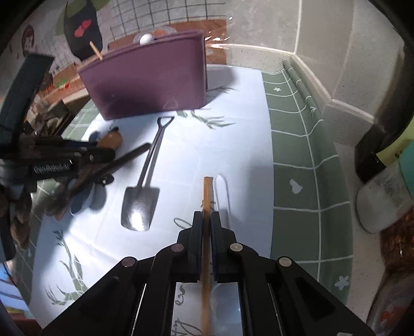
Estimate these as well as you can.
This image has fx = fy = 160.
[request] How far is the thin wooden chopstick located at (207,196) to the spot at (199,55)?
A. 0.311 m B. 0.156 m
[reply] B.
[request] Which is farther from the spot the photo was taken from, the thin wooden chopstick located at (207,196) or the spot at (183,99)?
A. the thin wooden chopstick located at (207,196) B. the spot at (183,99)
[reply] B.
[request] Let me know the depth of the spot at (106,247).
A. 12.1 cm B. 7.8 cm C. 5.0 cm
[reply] A.
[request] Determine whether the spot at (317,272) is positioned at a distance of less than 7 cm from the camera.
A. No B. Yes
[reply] A.
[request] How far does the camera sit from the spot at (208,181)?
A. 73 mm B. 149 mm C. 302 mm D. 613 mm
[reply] B.
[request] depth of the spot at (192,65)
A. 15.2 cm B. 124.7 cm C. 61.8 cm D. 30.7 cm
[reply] A.
